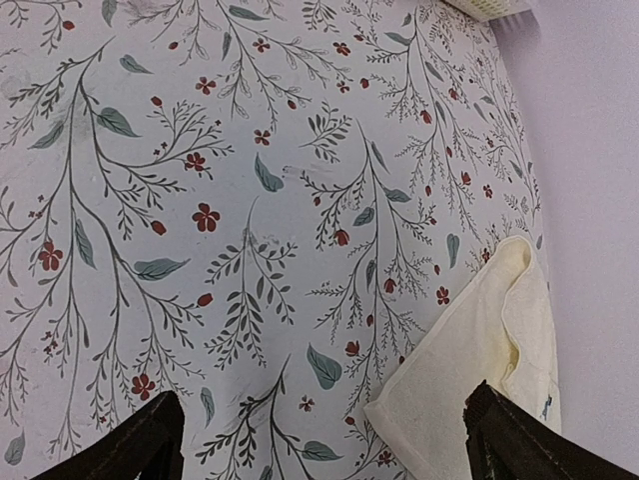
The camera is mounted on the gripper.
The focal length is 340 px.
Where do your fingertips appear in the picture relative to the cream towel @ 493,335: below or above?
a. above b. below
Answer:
b.
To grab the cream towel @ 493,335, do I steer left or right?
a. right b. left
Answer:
a.
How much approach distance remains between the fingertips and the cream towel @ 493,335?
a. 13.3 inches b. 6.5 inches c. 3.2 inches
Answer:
b.
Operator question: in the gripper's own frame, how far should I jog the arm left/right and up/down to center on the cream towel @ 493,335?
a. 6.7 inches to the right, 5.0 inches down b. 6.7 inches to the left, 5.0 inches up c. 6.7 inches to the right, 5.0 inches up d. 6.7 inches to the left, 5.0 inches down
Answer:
a.
